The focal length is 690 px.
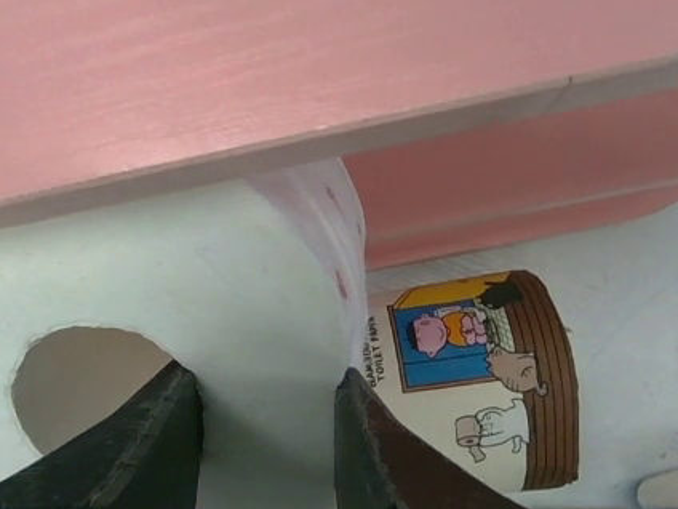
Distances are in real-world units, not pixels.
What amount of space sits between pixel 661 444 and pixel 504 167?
27.1 cm

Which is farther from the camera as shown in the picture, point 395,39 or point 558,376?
point 558,376

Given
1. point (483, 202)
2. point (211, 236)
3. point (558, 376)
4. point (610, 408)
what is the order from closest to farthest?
point (211, 236) < point (483, 202) < point (558, 376) < point (610, 408)

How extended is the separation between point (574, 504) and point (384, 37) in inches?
16.23

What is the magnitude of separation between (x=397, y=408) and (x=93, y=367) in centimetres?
21.7

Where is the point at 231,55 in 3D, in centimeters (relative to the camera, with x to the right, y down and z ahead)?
(-1.5, -2.8, 9.9)

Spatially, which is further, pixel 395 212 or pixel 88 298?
pixel 395 212

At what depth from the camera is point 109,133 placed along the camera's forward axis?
0.097 meters

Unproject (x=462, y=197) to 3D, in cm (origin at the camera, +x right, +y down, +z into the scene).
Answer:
(4.5, -2.1, 26.2)

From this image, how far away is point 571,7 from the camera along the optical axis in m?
0.098

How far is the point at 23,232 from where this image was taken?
0.381ft

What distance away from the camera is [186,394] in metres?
0.125

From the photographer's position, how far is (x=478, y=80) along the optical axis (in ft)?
0.318

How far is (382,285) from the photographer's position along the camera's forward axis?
0.452 metres

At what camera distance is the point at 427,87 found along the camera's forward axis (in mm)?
97

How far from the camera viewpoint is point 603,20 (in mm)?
97

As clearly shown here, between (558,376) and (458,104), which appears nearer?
(458,104)

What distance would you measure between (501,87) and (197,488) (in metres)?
0.100

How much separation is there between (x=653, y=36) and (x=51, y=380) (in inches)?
4.96

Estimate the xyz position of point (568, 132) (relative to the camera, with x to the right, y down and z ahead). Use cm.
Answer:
(8.3, -4.4, 26.3)

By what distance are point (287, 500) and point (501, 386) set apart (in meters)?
0.218

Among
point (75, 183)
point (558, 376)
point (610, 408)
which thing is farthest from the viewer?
point (610, 408)

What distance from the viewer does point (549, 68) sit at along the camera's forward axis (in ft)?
0.317
